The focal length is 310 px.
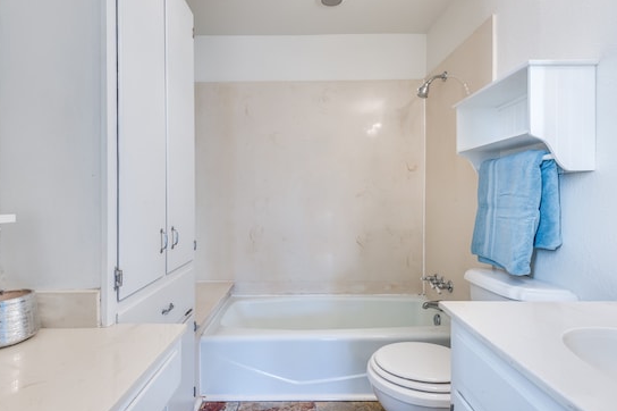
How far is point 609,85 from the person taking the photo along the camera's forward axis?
1029 millimetres

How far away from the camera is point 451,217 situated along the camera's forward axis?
2101 mm

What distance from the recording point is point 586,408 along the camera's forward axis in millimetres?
452

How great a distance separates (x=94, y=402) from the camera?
51 centimetres

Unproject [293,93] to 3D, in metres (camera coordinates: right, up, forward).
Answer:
(-0.13, 0.88, 2.47)

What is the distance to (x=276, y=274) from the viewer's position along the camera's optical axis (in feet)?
8.08

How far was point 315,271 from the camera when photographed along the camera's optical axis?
247cm

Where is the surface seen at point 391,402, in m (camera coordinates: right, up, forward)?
(0.32, -0.76, 1.21)

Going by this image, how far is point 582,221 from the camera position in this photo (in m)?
1.12

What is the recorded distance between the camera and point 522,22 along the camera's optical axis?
56.4 inches

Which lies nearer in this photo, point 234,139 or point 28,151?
point 28,151

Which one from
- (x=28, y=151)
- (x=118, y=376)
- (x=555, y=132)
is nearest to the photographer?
(x=118, y=376)

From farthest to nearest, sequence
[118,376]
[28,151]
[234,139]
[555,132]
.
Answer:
1. [234,139]
2. [555,132]
3. [28,151]
4. [118,376]

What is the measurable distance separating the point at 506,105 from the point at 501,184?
0.41 m

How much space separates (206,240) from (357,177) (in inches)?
51.4

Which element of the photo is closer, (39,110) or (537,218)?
(39,110)

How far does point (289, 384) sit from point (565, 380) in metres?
1.54

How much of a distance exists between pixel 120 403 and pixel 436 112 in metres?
2.40

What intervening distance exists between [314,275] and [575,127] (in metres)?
1.81

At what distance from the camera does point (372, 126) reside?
8.20 ft

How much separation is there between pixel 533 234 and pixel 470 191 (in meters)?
0.76

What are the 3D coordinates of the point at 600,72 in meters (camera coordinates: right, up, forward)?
(0.92, 0.42, 1.05)

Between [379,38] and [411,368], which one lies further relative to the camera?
[379,38]
